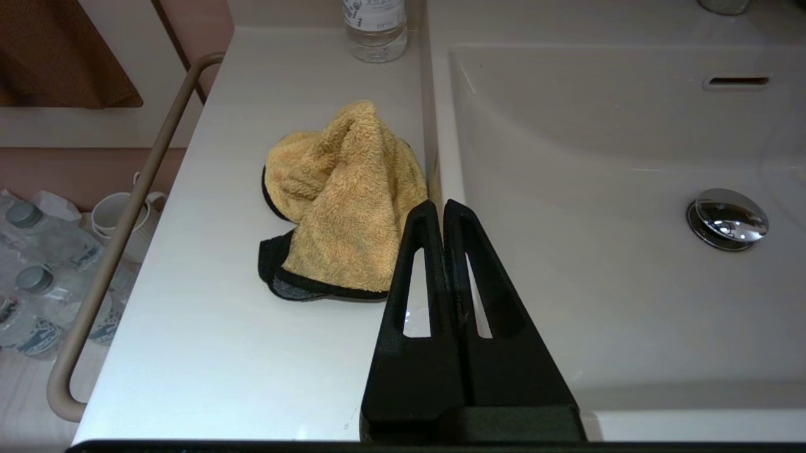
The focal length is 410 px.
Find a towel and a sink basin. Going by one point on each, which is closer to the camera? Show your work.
Towel: at (342, 178), depth: about 26.4 cm
Sink basin: at (600, 136), depth: about 44.8 cm
Depths: 26.4 < 44.8
Answer: towel
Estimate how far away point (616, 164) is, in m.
0.455
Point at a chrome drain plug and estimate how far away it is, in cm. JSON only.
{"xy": [728, 222], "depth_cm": 40.0}
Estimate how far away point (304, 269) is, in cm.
28.5
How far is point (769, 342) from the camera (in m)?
0.332
